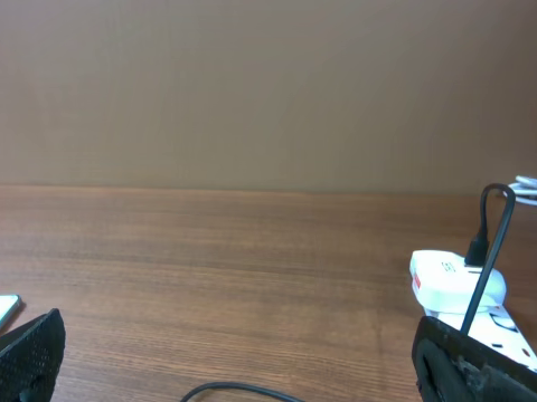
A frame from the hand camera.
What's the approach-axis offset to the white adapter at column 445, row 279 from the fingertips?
About 18.6 centimetres.

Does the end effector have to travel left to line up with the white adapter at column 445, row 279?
No.

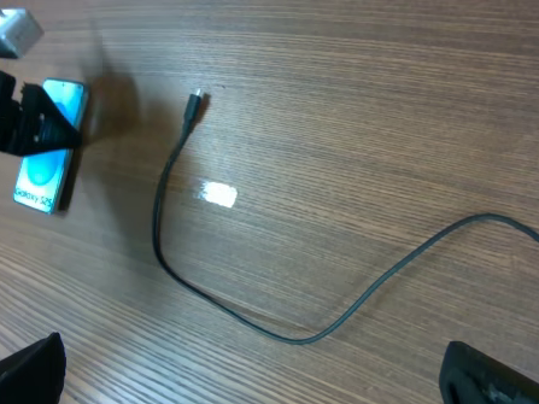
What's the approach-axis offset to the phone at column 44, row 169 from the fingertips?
About 32.6 centimetres.

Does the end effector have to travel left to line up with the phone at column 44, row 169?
Yes.

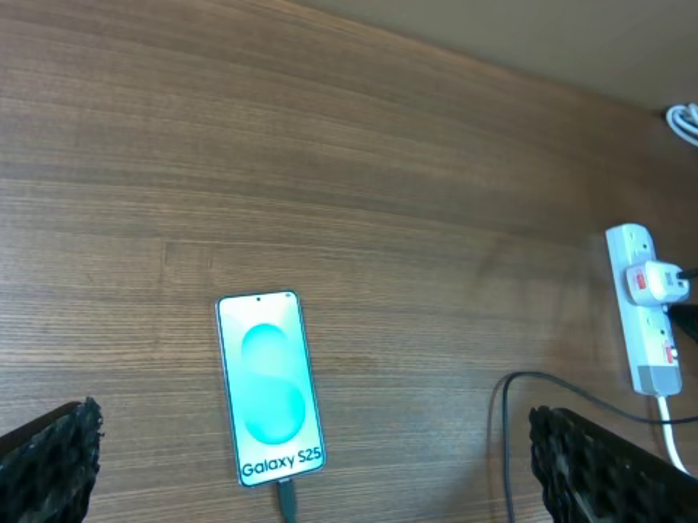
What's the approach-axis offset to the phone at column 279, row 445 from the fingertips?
About 19.4 centimetres.

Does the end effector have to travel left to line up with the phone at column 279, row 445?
Yes.

